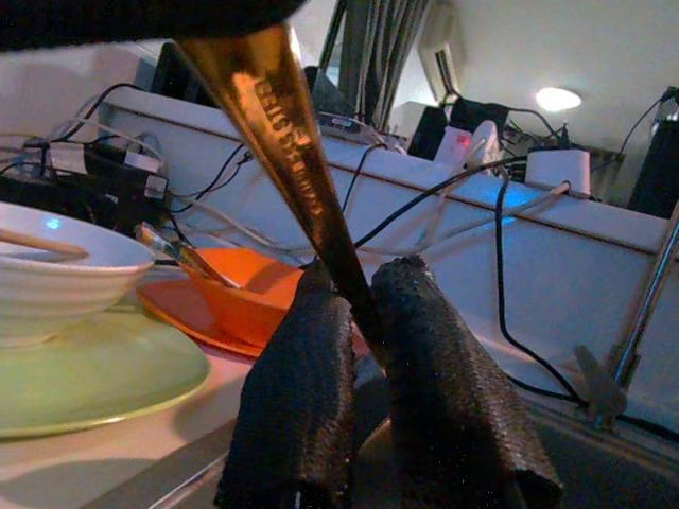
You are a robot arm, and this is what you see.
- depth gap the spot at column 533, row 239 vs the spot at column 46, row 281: 0.282 m
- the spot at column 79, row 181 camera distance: 0.609 m
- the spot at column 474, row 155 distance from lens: 0.544 m
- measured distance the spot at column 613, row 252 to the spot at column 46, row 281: 0.525 m
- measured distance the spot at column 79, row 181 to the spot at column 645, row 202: 0.777 m
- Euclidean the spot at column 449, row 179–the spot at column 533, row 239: 0.121 m
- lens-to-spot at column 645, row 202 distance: 0.549 m
